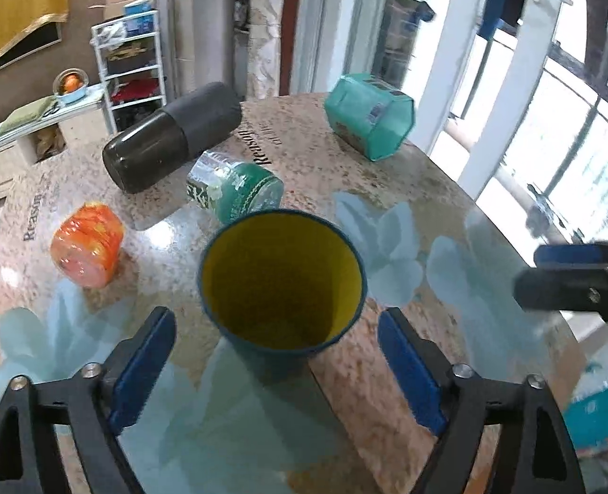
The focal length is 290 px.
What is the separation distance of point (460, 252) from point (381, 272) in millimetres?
117

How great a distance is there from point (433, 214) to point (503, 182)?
208.8 cm

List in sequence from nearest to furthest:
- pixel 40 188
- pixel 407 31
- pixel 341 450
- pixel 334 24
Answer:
pixel 341 450
pixel 40 188
pixel 334 24
pixel 407 31

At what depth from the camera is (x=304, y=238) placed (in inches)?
6.22

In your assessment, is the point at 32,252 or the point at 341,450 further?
the point at 32,252

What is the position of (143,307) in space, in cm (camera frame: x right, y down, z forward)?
(-13.6, 5.4, 21.8)

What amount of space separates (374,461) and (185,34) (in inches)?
63.72

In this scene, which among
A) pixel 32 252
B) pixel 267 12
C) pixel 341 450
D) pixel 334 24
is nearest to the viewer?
pixel 341 450

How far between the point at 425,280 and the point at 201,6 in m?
1.471

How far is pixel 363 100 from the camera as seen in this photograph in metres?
0.330

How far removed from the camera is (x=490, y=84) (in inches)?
68.83

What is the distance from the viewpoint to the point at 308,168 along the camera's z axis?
358mm

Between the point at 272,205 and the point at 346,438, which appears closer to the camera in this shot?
the point at 346,438

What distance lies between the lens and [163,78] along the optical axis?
3.799ft

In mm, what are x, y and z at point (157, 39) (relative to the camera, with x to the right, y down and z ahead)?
(-677, -980, 978)

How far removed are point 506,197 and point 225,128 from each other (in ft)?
7.054

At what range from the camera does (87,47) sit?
100.8 centimetres

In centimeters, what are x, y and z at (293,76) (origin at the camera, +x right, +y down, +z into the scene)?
(-4.6, -94.6, 141.4)

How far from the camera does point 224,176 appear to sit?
0.787ft

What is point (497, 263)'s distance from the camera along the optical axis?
0.307 meters

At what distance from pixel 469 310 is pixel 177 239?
305mm

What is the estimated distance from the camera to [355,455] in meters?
0.173

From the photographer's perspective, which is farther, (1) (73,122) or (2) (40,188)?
(1) (73,122)
